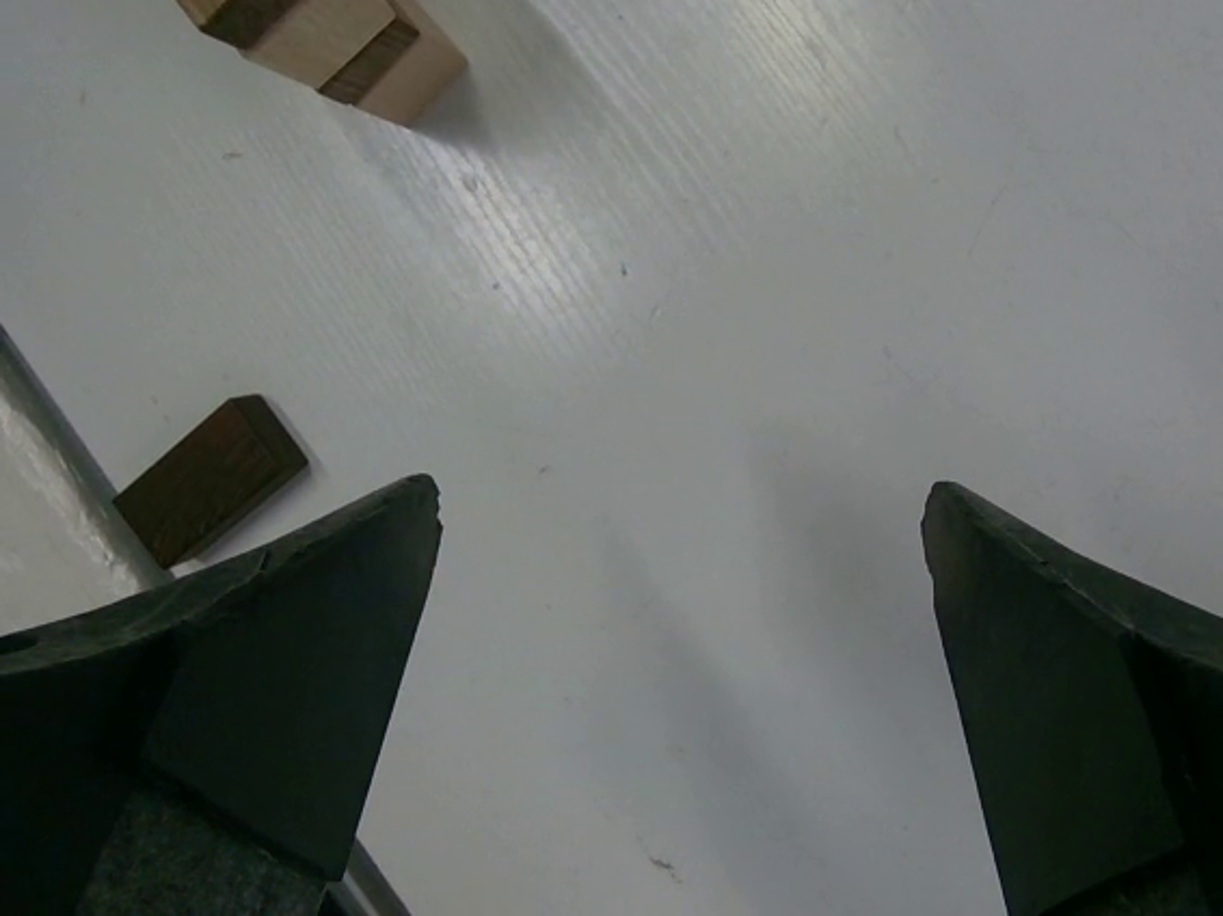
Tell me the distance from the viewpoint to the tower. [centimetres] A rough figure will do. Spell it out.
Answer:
Twenty centimetres
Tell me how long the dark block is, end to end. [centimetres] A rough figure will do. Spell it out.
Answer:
Six centimetres
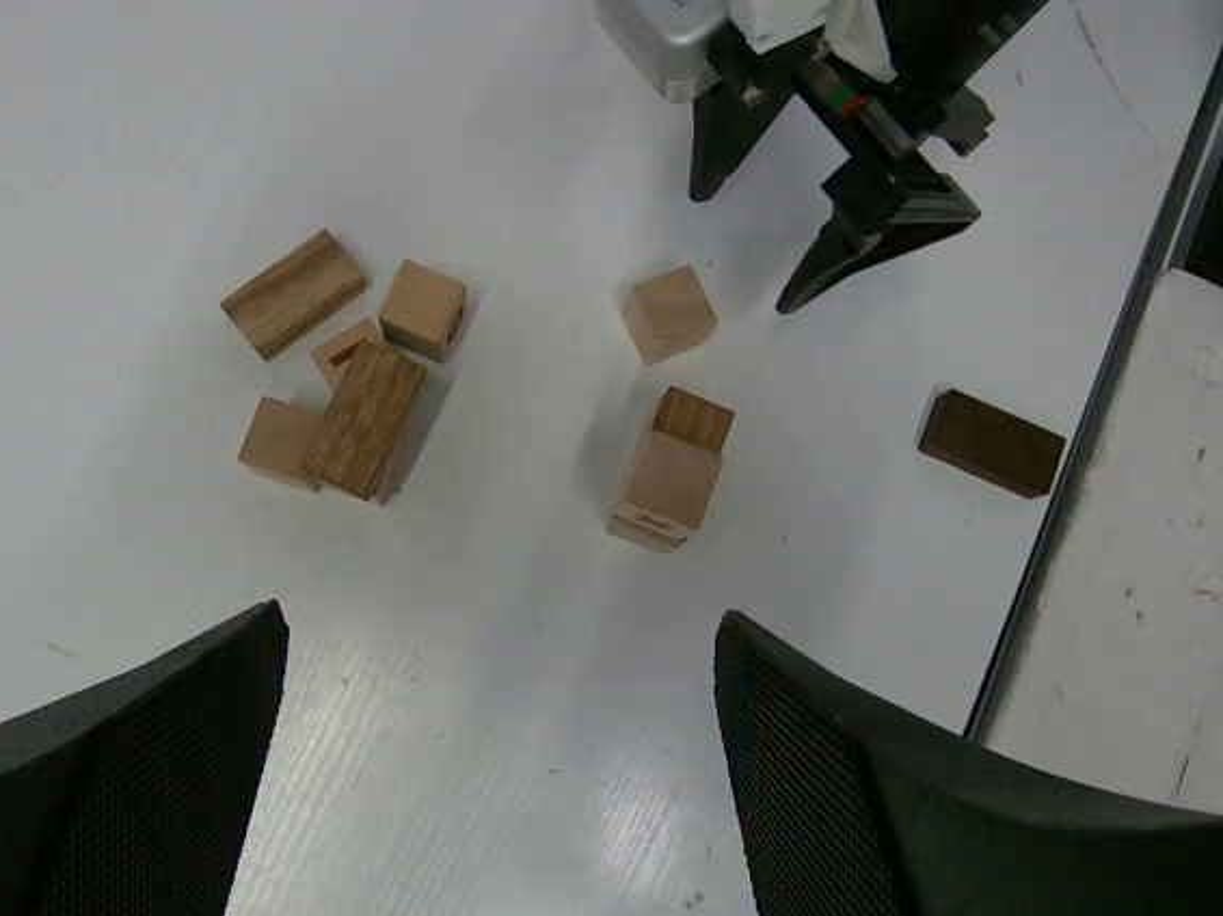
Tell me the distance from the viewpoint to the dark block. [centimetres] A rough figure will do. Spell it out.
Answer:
Thirty-nine centimetres
